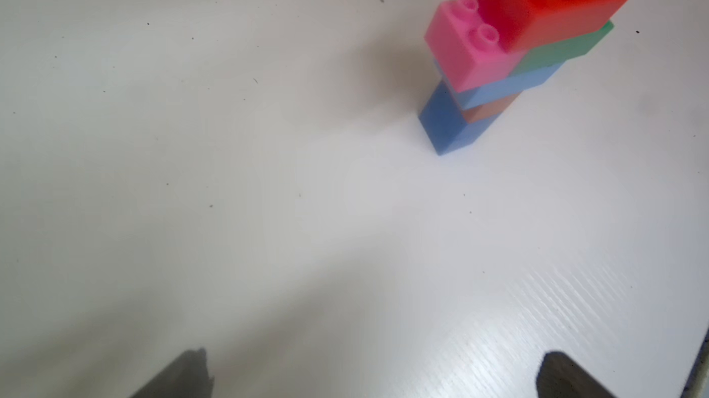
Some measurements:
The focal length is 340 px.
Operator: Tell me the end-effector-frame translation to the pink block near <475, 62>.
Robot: right by 4.3 cm; up by 6.4 cm; forward by 8.8 cm
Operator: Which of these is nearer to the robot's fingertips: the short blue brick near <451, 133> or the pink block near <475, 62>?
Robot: the pink block
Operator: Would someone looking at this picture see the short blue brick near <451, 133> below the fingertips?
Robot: no
